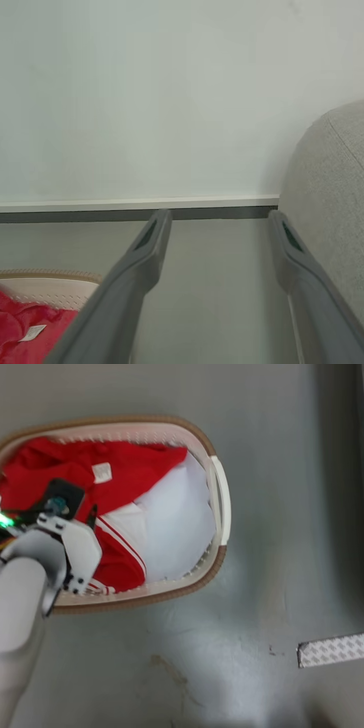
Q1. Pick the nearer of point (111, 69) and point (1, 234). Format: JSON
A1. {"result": "point (111, 69)"}

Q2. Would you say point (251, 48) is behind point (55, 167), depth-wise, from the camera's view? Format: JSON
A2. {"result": false}

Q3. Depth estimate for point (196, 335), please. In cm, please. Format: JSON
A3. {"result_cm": 39.6}

